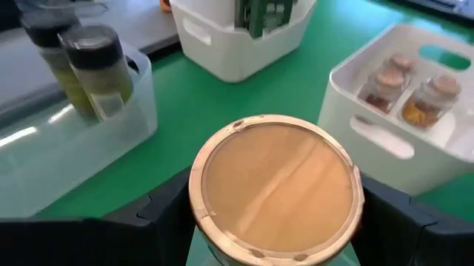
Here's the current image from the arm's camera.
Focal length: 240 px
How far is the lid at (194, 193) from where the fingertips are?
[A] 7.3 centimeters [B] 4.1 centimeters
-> B
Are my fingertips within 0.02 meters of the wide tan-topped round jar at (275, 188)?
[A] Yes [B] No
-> B
